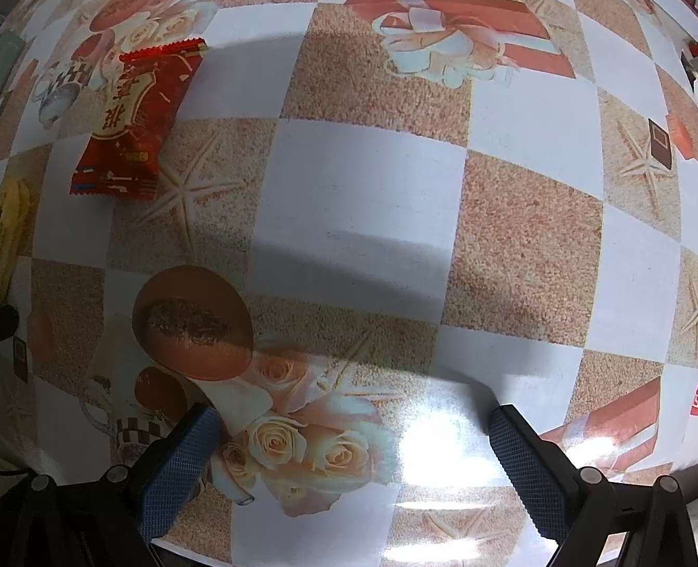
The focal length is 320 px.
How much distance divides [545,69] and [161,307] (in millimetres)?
224

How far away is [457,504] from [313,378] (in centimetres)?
9.8

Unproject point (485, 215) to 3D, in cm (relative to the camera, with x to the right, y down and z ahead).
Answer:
(5.6, -2.9, 12.2)

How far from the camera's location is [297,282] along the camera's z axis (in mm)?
125

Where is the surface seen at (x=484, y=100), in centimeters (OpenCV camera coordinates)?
(6.1, -8.6, 12.2)

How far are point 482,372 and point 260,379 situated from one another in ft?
0.306

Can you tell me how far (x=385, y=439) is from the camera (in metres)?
0.125

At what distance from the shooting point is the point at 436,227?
0.123m

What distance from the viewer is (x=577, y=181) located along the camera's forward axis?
0.398ft

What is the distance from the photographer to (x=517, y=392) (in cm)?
12.4

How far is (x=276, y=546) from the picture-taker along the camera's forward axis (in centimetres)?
12.8

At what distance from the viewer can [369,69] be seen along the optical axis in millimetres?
121

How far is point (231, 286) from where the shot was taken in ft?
0.410

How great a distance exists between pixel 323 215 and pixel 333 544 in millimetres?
161
